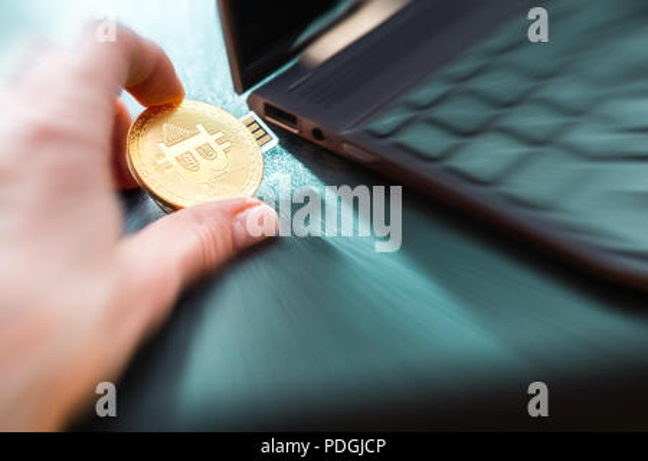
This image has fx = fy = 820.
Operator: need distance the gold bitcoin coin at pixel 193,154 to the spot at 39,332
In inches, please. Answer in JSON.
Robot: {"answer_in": 2.7}
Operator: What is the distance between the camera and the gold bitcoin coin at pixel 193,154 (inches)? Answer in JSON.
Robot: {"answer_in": 9.3}
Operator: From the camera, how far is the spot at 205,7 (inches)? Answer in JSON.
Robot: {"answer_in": 12.3}
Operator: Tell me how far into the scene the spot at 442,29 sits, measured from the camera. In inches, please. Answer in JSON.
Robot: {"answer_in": 10.6}
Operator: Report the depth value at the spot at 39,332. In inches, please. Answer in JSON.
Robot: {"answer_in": 7.6}
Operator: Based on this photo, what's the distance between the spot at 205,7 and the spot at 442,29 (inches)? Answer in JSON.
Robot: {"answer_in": 3.8}
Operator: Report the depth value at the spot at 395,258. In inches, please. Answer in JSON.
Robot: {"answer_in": 9.3}
